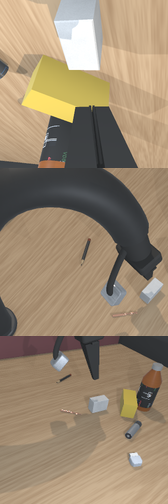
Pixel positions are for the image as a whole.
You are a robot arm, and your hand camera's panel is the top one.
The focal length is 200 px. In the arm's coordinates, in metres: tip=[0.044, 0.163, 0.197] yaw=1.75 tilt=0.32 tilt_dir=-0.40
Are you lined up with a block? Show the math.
Block: pixel (80, 28)
Going straight down, the gripper lands at: (103, 0)
Gap right in the image: about -0.014 m
Gap up in the image: about 0.003 m
Image right, in the arm's axes = (cos(yaw), sin(yaw)) = (cos(1.75), sin(1.75)) = (-0.178, 0.984)
Image up, in the arm's axes = (-sin(yaw), cos(yaw)) = (-0.984, -0.178)
Move = gap right * image right + gap up * image up = -0.014 * (-0.178, 0.984) + 0.003 * (-0.984, -0.178) = (0.000, -0.014) m
New position = tip + move = (0.044, 0.163) + (0.000, -0.014) = (0.044, 0.149) m
Distance to move = sqrt(0.000^2 + (-0.014)^2) = 0.014 m
Lined up (within 0.02 m)? 0.014 < 0.02, so yes
